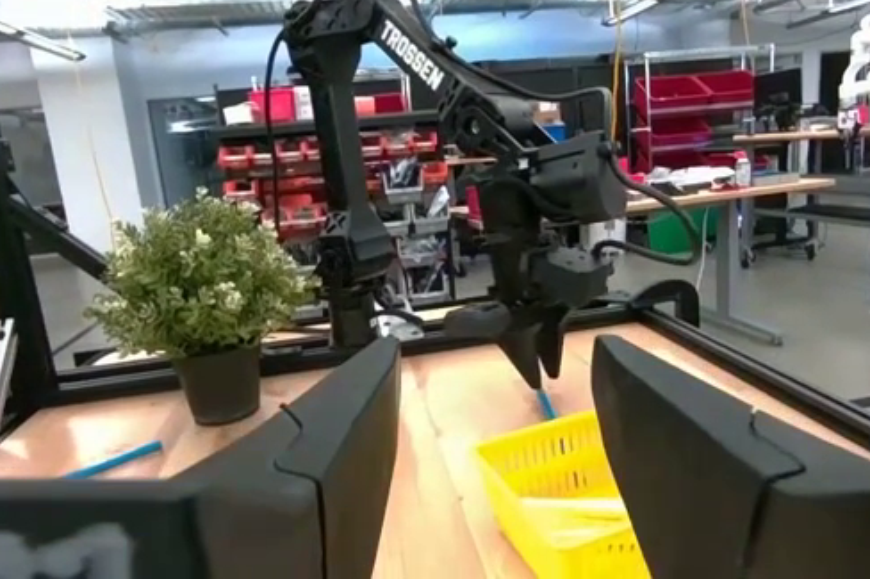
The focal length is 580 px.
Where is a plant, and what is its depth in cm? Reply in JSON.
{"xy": [205, 282], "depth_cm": 50.5}
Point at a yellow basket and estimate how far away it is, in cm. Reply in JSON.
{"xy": [541, 462], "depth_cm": 38.4}
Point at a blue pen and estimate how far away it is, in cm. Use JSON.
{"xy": [148, 448], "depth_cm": 51.9}
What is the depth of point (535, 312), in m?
0.526
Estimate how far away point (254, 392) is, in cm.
57.2
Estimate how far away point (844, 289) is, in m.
3.506
